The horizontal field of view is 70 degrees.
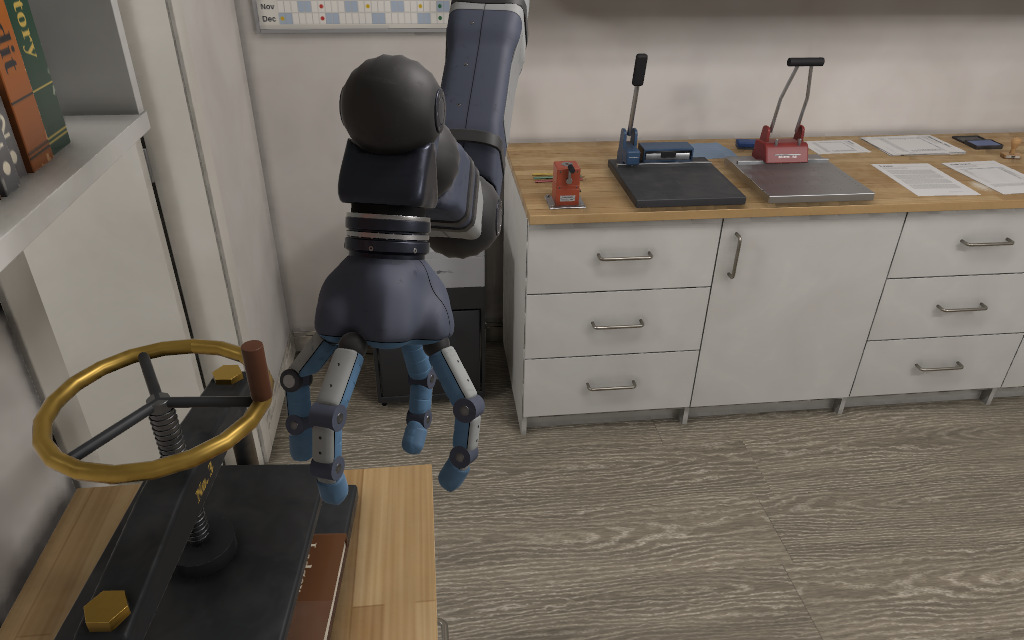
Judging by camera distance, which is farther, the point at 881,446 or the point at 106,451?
the point at 881,446

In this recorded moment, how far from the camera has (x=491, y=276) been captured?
2.97 metres

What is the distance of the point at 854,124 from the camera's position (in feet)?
9.22

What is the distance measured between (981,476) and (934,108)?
139.4cm

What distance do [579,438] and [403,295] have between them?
2.17 metres

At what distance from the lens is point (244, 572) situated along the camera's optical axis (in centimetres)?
87.3

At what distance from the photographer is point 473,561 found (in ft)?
6.93

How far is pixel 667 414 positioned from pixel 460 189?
2.21m

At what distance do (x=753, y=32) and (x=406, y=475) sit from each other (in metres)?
2.15

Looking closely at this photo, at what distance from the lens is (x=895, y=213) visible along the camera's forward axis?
227.8cm

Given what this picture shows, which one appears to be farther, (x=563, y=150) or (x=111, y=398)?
(x=563, y=150)

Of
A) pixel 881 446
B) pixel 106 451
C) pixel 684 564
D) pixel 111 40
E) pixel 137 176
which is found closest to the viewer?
pixel 111 40

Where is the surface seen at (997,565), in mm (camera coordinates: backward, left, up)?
(-2127, -1418, -717)

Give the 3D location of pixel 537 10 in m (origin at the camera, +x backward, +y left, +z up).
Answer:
(-2.464, -0.086, 1.047)

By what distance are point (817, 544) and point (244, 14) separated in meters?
2.45

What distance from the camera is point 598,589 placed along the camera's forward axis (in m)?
2.03

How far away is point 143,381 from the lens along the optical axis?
2.18 m

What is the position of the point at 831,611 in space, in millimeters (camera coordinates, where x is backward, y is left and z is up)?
(-1984, -870, -794)

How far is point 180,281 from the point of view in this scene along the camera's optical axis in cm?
206.8

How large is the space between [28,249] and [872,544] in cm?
253.3

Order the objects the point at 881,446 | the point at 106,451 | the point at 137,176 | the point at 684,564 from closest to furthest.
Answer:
the point at 137,176 → the point at 684,564 → the point at 106,451 → the point at 881,446

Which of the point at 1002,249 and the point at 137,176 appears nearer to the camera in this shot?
the point at 137,176

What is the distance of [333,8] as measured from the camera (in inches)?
93.57
